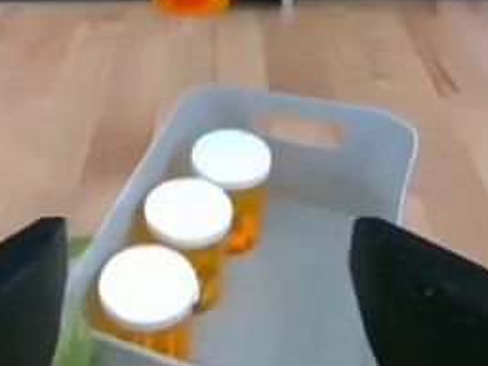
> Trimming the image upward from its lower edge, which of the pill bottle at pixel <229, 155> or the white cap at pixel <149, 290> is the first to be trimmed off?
The white cap
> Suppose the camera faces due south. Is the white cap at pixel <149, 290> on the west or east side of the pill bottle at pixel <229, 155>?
East
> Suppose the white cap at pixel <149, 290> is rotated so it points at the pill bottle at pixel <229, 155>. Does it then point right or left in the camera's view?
Right
